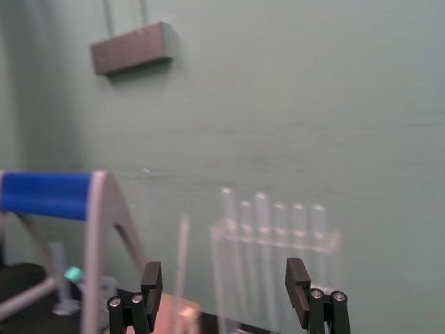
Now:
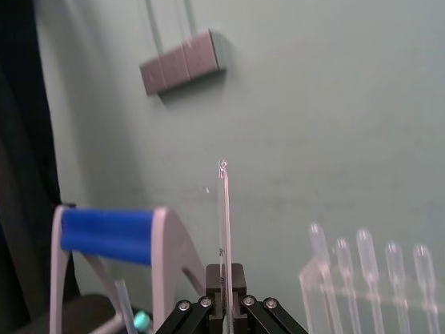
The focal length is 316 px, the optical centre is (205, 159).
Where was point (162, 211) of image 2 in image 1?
[101, 172]
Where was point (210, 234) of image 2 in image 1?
[146, 211]
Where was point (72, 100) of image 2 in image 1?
[15, 71]
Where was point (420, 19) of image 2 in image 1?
[329, 38]
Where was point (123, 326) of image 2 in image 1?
[54, 289]
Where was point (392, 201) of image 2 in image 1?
[299, 185]
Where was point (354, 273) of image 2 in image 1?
[253, 227]
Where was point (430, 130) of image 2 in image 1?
[331, 128]
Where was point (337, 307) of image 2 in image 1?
[239, 257]
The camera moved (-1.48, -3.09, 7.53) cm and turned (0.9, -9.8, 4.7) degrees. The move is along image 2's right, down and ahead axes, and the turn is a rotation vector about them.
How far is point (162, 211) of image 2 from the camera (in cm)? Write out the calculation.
Same point in image 1: (101, 172)
Lens distortion: small
With the camera's turn undone = (101, 172) rotated by (-0.9, 9.8, -4.7) degrees = (160, 182)
Parallax in y = 182 - 211 = -29 px
Pixels from centre = 182 - 159 = 23 px
Depth = (focal length × move down - pixels from centre × move ahead) / parallax = (316 × (-3.09) - 23 × 7.53) / (-29) = (-976.44 - 173.19) / (-29) = -1149.63 / (-29) = 39.6 cm
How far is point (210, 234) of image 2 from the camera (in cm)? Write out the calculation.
Same point in image 1: (146, 211)
Lens distortion: small
With the camera's turn undone = (146, 211) rotated by (-0.9, 9.8, -4.7) degrees = (205, 218)
Parallax in y = 218 - 234 = -16 px
Pixels from centre = 218 - 159 = 59 px
Depth = (focal length × move down - pixels from centre × move ahead) / parallax = (316 × (-3.09) - 59 × 7.53) / (-16) = (-976.44 - 444.27) / (-16) = -1420.71 / (-16) = 88.8 cm
